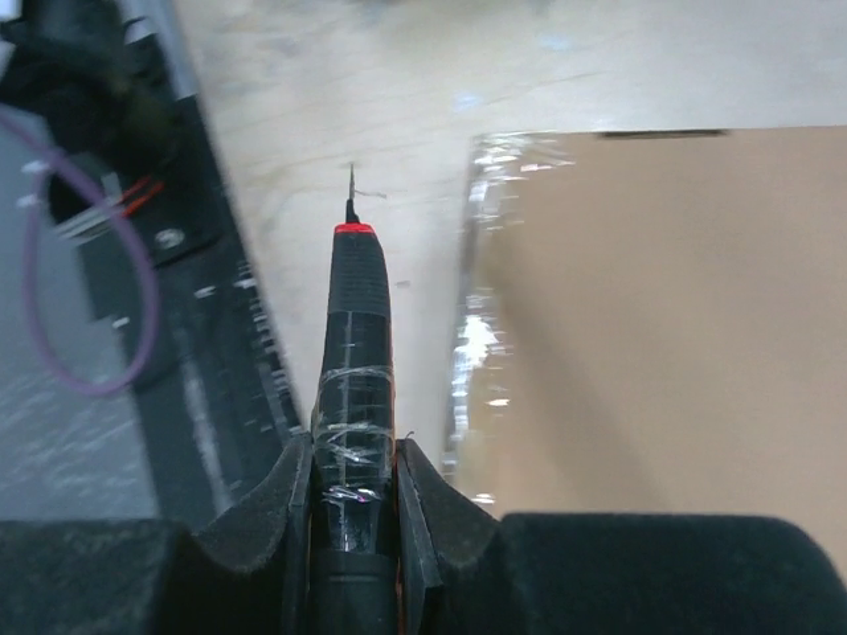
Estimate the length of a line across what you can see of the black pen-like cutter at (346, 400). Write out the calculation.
Physical size ~ 1.7 cm
Opposite edges: (316, 400), (393, 400)
Size in pixels = 393 - 316 = 77 px
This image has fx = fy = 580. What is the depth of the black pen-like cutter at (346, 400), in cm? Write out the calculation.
Distance = focal length * physical size / size in pixels = 580 * 1.7 / 77 = 12.8 cm
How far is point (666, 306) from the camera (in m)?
0.274
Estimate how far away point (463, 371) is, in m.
0.292
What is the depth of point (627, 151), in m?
0.294
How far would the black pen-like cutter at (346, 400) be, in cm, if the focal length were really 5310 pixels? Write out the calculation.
Distance = focal length * physical size / size in pixels = 5310 * 1.7 / 77 = 117.2 cm
